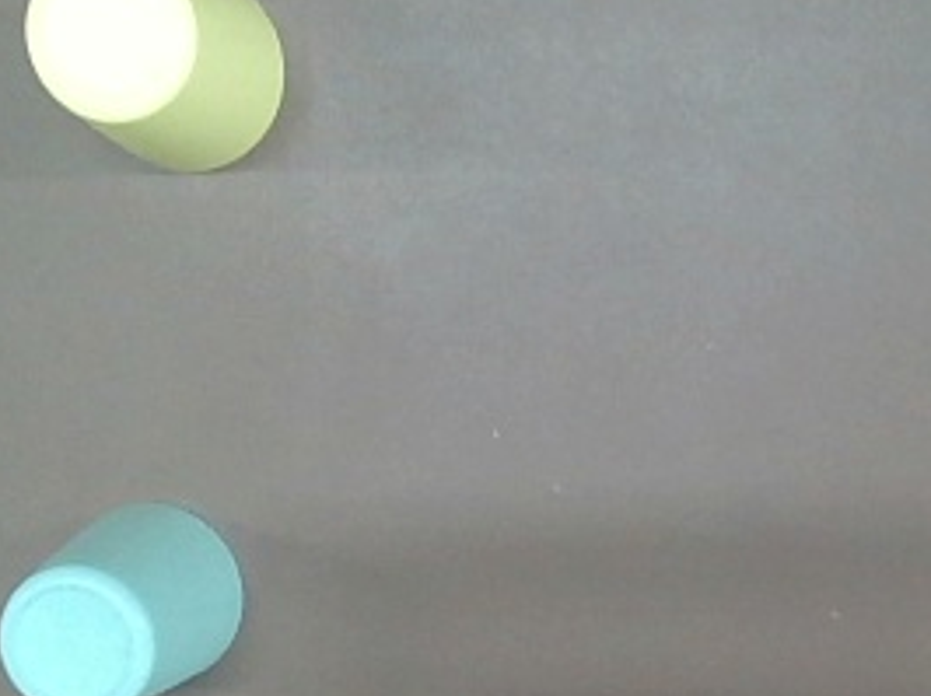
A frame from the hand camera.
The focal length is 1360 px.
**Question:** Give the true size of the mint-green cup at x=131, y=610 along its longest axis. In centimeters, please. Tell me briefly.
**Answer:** Measured along its longest side, the mint-green cup at x=131, y=610 is about 9.9 cm.

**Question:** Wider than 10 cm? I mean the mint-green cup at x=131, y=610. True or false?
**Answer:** False.

